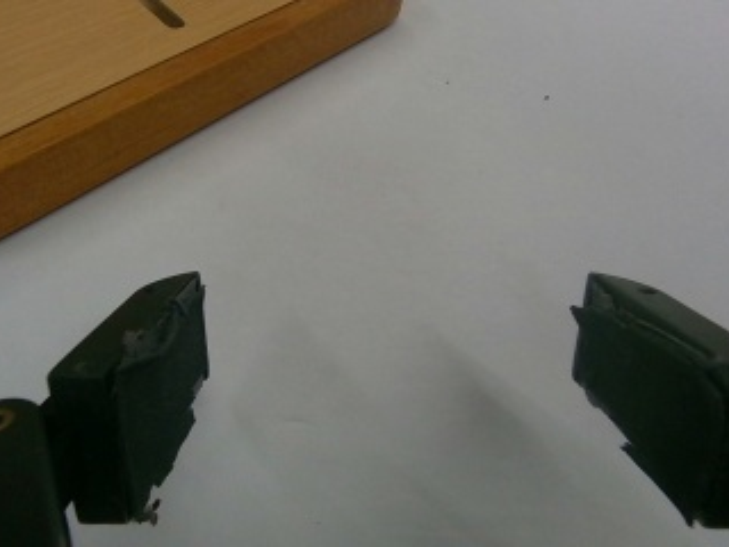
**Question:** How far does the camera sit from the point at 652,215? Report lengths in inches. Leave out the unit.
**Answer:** 6.3

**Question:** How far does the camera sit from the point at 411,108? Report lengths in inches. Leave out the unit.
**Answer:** 6.6

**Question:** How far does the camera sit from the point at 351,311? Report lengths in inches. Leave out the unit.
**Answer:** 5.1

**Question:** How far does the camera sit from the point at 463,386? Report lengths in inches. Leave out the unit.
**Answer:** 4.9

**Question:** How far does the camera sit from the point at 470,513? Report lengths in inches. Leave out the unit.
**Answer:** 4.3

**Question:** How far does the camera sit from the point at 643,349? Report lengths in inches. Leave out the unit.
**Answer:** 2.9

